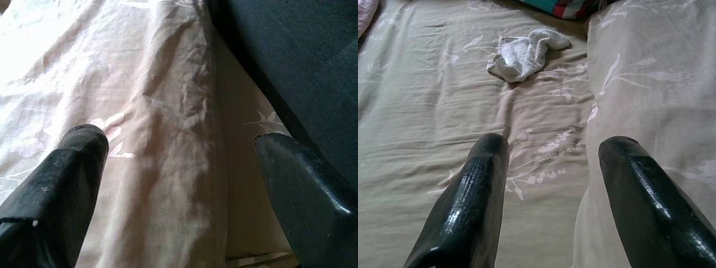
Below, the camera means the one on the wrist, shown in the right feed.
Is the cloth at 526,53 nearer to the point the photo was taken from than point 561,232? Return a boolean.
false
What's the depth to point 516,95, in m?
about 0.496 m
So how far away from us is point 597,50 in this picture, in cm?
about 47.8 cm
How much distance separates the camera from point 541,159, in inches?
about 15.5 in
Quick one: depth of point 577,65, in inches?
about 21.2 in
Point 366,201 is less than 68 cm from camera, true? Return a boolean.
true
